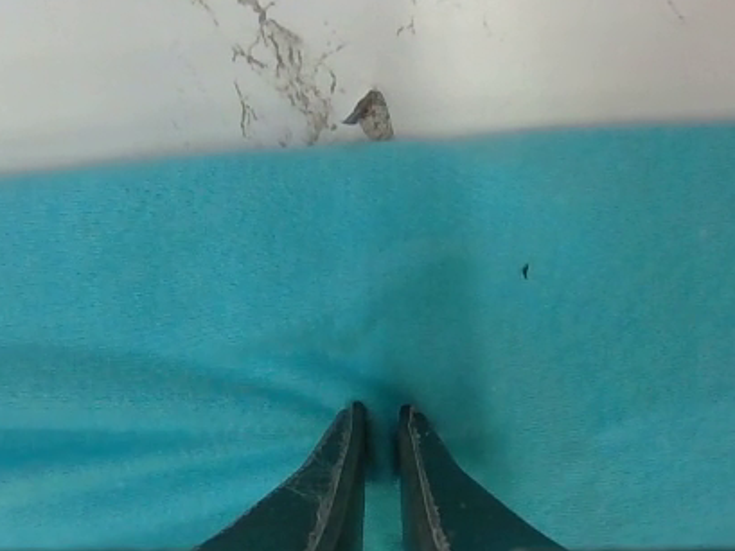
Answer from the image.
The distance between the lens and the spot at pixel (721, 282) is 14.9 cm.
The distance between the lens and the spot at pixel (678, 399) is 15.0 cm.
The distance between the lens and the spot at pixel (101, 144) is 15.5 cm.
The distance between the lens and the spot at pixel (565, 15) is 15.1 cm.
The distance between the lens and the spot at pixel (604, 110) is 15.1 cm.
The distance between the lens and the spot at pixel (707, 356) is 14.9 cm.
